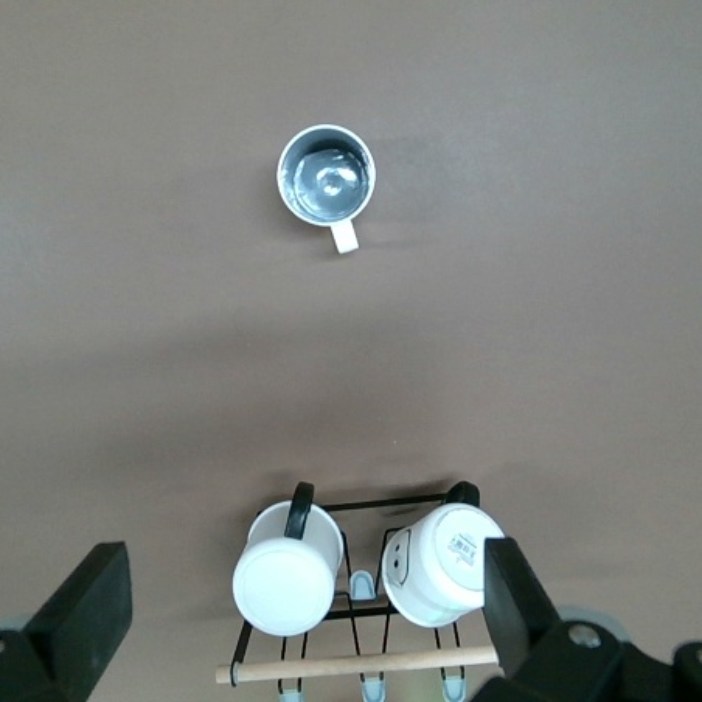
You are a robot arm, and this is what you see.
distance gripper fingertips→the cup located at x=323, y=176? Answer in a sentence.
The cup located at x=323, y=176 lies roughly 0.446 m from the fingertips.
